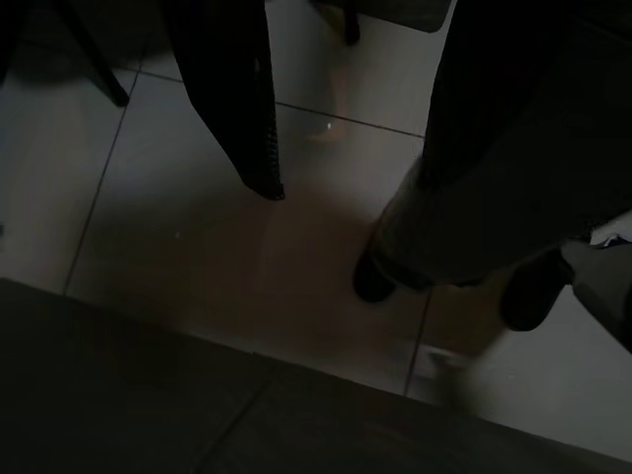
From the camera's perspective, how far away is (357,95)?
24.39 inches

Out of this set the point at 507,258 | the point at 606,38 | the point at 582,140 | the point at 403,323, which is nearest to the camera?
the point at 606,38

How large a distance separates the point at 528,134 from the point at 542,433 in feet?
1.875

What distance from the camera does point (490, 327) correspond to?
567mm

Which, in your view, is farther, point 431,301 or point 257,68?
point 431,301

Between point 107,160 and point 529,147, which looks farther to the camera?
point 107,160

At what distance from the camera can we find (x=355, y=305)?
0.579m

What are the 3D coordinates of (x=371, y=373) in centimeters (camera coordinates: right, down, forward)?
(8.1, 18.8, 56.6)

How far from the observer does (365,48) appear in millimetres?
626

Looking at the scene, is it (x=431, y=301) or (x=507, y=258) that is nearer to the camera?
(x=507, y=258)

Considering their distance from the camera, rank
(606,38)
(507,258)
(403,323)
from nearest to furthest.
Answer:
(606,38), (507,258), (403,323)

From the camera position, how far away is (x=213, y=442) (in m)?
0.258

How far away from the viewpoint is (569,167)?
0.136m

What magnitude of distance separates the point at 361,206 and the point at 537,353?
331 mm

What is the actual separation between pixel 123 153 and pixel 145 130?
0.051 metres

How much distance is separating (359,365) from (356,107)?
39.7 cm

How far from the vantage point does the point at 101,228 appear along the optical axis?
2.026 feet

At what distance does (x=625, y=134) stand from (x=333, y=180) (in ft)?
1.652

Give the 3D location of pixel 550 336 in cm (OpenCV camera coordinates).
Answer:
(33.9, 13.3, 55.9)

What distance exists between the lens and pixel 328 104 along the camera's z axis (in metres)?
0.620

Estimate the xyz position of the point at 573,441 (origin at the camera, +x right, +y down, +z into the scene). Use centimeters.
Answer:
(36.1, 27.7, 54.1)

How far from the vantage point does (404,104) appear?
610 millimetres

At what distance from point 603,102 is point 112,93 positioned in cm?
68.3
